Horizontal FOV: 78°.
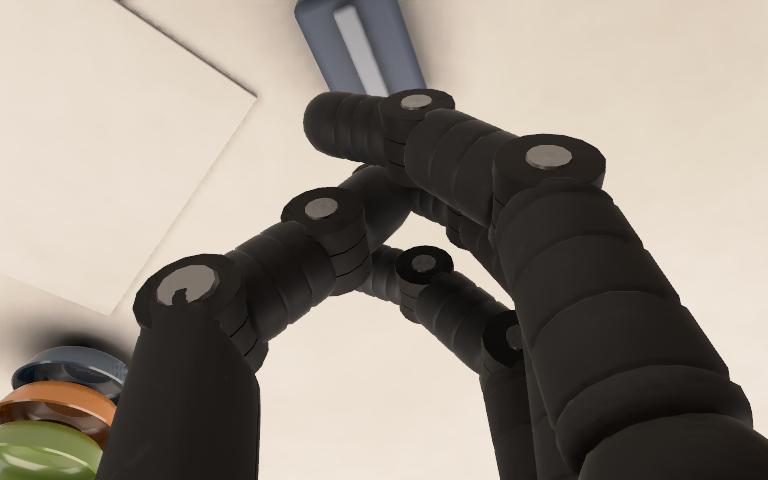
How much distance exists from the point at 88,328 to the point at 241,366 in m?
0.355

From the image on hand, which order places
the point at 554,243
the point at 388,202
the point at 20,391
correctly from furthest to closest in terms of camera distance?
the point at 20,391
the point at 388,202
the point at 554,243

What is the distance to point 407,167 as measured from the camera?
97 millimetres

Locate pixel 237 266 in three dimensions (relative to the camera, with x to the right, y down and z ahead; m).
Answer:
(-0.030, 0.005, 0.096)

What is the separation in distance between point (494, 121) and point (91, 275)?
0.288 meters

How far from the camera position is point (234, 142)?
27.1 centimetres

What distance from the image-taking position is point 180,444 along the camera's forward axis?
0.067 m

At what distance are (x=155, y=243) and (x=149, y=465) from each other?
277mm

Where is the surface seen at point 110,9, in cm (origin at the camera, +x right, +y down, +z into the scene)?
(-12.8, -10.8, 22.2)

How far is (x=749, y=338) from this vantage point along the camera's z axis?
15.82 inches

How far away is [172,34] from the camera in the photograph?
0.233 meters

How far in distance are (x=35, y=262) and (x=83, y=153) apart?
4.12 inches

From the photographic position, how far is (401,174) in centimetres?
10.3

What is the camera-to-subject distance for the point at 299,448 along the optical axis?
499mm

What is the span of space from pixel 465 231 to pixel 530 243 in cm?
4.7

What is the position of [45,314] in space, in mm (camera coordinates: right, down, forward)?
(-256, 56, 357)

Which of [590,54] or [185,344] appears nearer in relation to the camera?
[185,344]

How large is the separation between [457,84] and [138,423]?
22.7 cm

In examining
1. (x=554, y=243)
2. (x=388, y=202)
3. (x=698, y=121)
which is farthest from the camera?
(x=698, y=121)

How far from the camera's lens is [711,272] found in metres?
0.350

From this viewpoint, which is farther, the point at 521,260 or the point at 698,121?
the point at 698,121

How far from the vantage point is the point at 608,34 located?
9.41 inches

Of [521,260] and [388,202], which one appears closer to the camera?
[521,260]
